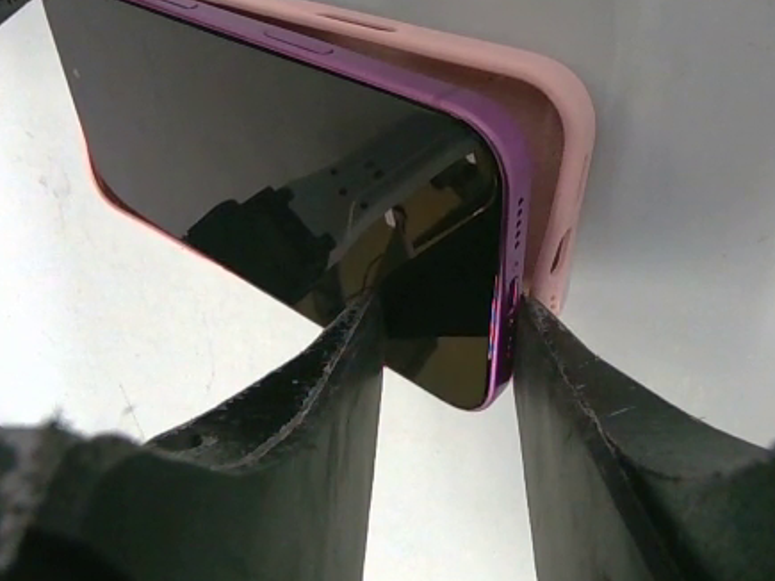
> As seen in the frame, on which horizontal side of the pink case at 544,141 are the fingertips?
Left
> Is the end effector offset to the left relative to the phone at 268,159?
No
